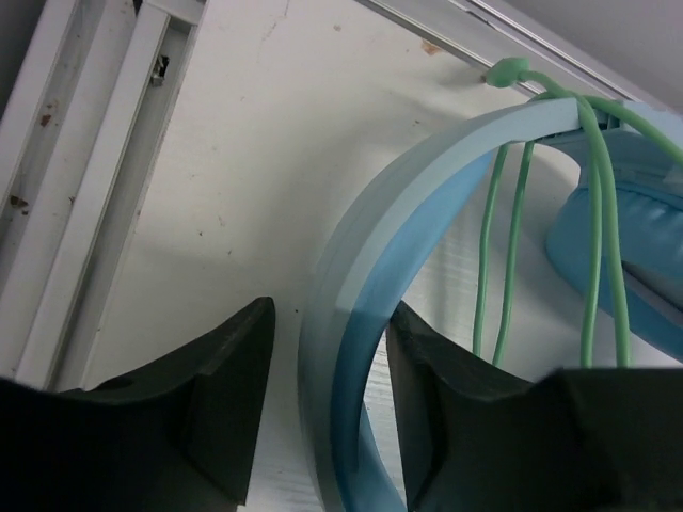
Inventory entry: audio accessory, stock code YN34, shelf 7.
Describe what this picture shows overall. A pair of light blue headphones rests on a white surface with a few small specks and marks, with green cord-like strands looped over part of it. Two dark gripper fingers reach in from the bottom, on either side of the curved band. Pale metal-looking rails or edges run along the left and top right.
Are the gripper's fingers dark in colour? Yes, the fingers are black or very dark.
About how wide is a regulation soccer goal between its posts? A regulation soccer goal is about 7.32 metres wide.
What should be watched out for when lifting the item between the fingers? Avoid snagging the looped strands.
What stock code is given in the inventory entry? YN34
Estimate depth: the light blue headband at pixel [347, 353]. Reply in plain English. I'd estimate 0.112 m.
